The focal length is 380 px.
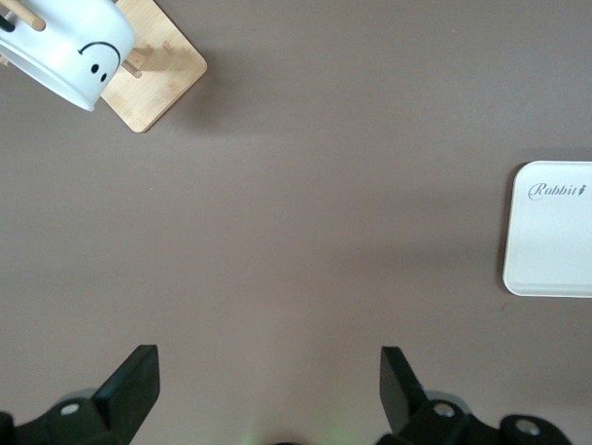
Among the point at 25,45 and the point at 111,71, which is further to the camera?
the point at 111,71

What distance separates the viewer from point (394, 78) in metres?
0.580

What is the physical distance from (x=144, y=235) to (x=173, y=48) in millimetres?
304

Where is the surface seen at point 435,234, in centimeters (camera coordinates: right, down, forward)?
(22.8, 1.9, 62.0)

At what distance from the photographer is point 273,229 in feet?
2.065

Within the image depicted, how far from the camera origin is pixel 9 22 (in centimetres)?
30.0

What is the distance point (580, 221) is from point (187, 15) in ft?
2.300

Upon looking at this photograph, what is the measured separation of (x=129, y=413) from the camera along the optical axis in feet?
0.408

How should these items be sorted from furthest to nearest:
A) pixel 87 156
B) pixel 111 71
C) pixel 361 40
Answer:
pixel 87 156 > pixel 361 40 > pixel 111 71

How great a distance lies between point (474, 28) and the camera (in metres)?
0.563

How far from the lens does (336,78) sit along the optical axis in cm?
58.4

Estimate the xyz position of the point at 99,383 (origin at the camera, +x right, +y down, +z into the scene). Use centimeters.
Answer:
(-36.6, 29.9, 69.3)

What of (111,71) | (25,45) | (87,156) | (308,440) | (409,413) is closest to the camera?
(409,413)

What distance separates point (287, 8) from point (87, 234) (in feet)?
1.623

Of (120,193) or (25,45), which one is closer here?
(25,45)

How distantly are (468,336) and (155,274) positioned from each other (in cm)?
55.3

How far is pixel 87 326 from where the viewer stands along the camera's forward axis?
0.674 metres

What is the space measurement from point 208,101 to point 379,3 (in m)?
0.299

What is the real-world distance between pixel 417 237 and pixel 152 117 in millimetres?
469

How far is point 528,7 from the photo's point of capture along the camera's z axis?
0.555 meters

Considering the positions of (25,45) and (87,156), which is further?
(87,156)

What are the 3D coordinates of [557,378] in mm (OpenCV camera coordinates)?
(457, 272, 655)

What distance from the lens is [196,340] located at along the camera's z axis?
0.670 m
